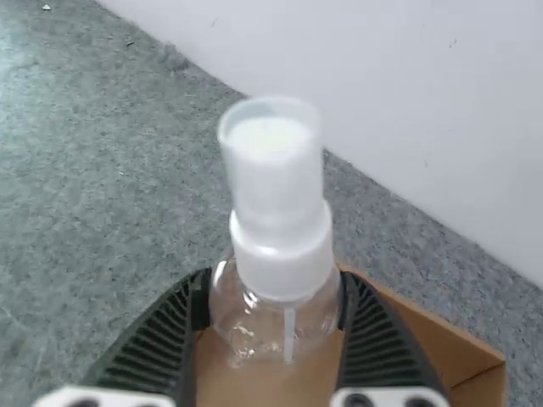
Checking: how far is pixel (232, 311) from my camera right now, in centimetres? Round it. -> 12
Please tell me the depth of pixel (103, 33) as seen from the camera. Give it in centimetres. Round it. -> 45
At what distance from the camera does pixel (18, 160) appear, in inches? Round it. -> 12
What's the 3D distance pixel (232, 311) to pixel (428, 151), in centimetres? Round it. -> 29
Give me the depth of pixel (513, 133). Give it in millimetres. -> 297
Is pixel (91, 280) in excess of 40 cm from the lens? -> no
